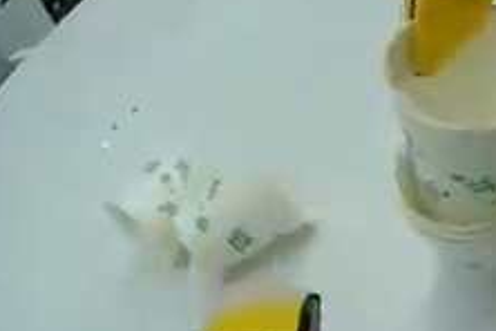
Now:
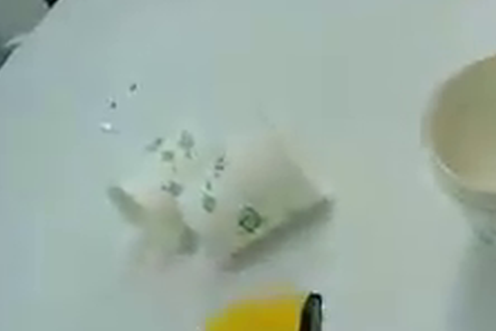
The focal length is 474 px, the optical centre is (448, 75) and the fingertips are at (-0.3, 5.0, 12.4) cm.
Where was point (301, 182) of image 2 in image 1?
[288, 208]
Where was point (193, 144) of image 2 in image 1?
[189, 168]
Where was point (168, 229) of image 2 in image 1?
[163, 245]
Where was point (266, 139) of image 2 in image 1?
[256, 168]
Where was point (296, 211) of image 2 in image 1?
[283, 233]
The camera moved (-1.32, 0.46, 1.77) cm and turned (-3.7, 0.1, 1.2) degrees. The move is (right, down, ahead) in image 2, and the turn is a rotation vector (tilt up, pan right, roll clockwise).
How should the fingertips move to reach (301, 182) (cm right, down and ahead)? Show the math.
Same point in image 1: (288, 208)
Lens distortion: too large to triangulate
Depth by eye ≈ 28.0 cm
Right of the camera ≈ -9.2 cm
Down from the camera ≈ 6.7 cm
From the fingertips = (right, down, depth) - fingertips = (-9.2, 6.7, 28.0) - (-0.3, 5.0, 12.4) = (-8.9, 1.7, 15.6) cm
Would the fingertips close on that exact spot? no
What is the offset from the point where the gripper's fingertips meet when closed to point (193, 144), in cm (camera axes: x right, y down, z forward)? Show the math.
Same point in image 1: (189, 168)
Lens distortion: too large to triangulate
Depth by eye ≈ 31.2 cm
Right of the camera ≈ -18.9 cm
Down from the camera ≈ 5.1 cm
From the fingertips = (right, down, depth) - fingertips = (-18.9, 5.1, 31.2) - (-0.3, 5.0, 12.4) = (-18.6, 0.1, 18.8) cm
Would the fingertips close on that exact spot? no
